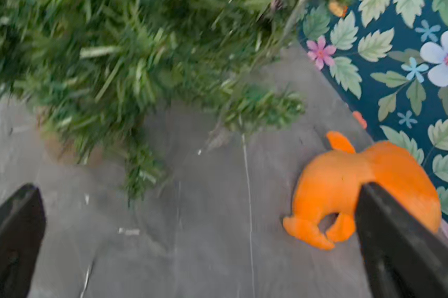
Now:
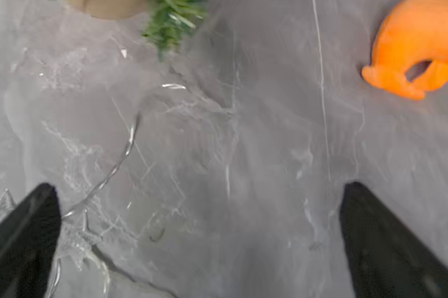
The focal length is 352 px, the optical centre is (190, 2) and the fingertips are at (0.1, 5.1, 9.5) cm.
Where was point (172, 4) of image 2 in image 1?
[142, 164]
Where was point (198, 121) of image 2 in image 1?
[145, 266]
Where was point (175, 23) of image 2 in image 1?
[142, 178]
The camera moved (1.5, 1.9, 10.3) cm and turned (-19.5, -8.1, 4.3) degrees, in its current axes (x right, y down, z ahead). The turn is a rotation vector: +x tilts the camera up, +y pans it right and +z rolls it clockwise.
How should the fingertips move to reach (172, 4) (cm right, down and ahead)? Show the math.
Match in image 1: (142, 164)
Lens distortion: small, but non-square pixels can throw off triangulation
Estimated depth ≈ 16.6 cm
Right of the camera = (x - centre x) * depth / focal length = (172 - 190) * 16.6 / 352 = -0.8 cm
Down from the camera = (y - centre y) * depth / focal length = (4 - 2) * 16.6 / 352 = 0.1 cm
From the fingertips = (right, down, depth) - fingertips = (-0.8, 0.1, 16.6) - (0.1, 5.1, 9.5) = (-0.9, -5.0, 7.1) cm
Would the fingertips close on that exact spot? no
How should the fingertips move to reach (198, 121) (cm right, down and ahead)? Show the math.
Match in image 1: (145, 266)
Lens distortion: small, but non-square pixels can throw off triangulation
Estimated depth ≈ 28.0 cm
Right of the camera ≈ 0.7 cm
Down from the camera ≈ 8.8 cm
From the fingertips = (right, down, depth) - fingertips = (0.7, 8.8, 28.0) - (0.1, 5.1, 9.5) = (0.6, 3.7, 18.5) cm
Would the fingertips close on that exact spot? no
